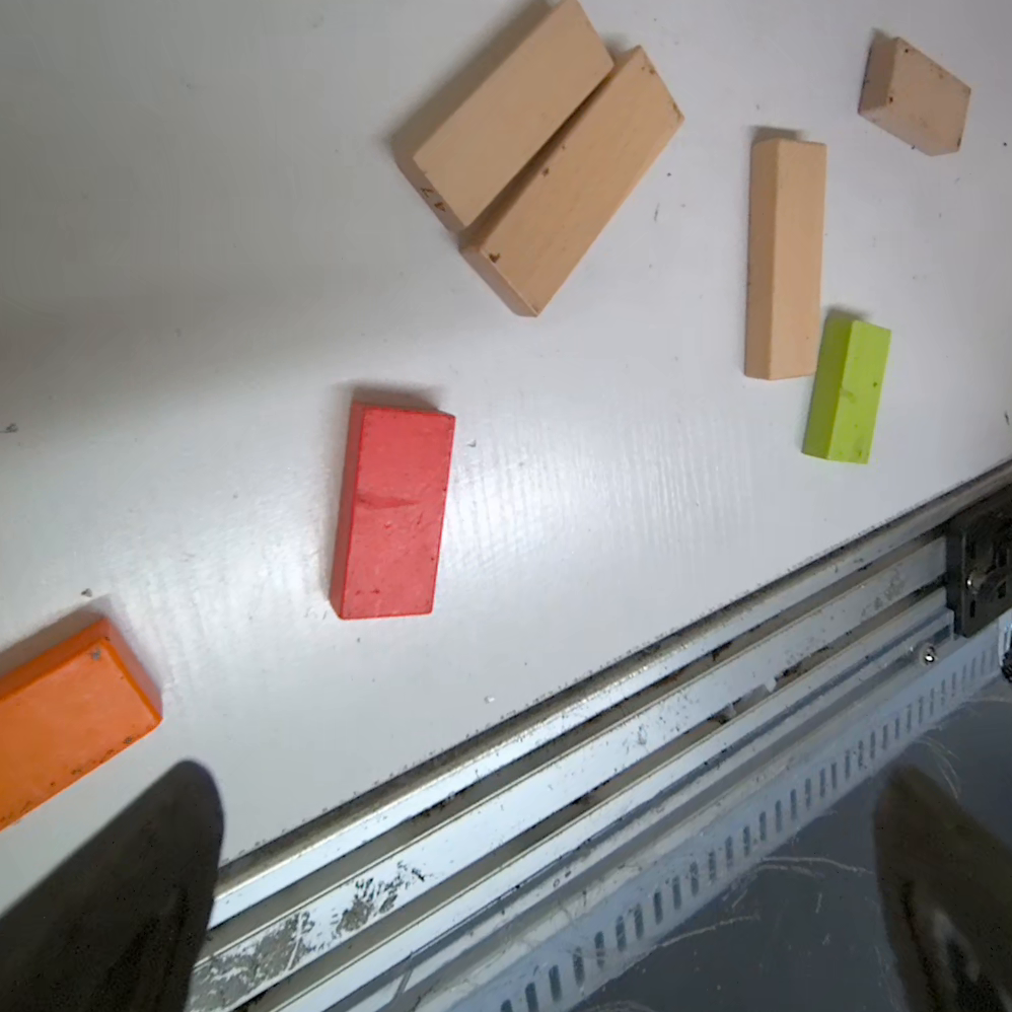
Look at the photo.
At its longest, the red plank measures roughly 60 mm.
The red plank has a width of 31 mm.
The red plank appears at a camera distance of 202 mm.
